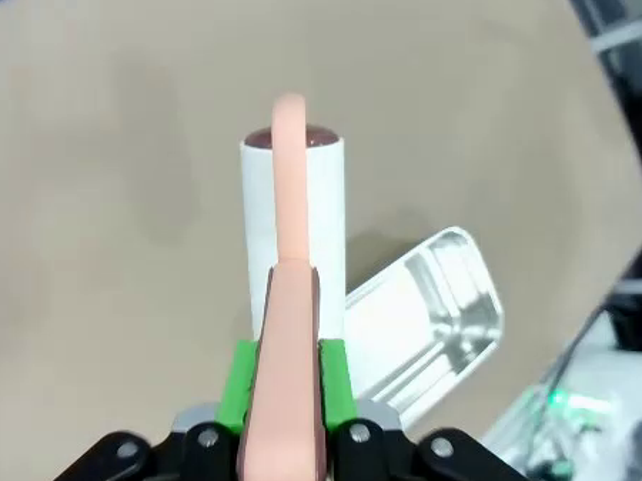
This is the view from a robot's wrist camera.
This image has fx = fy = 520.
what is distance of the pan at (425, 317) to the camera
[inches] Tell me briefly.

The pan at (425, 317) lies at roughly 20 in from the camera.

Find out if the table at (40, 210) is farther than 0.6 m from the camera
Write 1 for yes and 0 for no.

0

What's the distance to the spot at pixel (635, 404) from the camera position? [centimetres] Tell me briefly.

In this image, the depth of the spot at pixel (635, 404) is roughly 71 cm.

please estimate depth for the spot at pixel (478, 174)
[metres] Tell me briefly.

The distance between the lens and the spot at pixel (478, 174) is 0.56 m.

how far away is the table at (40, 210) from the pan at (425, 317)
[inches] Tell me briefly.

Straight-line distance, the pan at (425, 317) to the table at (40, 210): 14 in.

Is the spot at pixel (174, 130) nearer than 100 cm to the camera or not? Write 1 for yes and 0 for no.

1

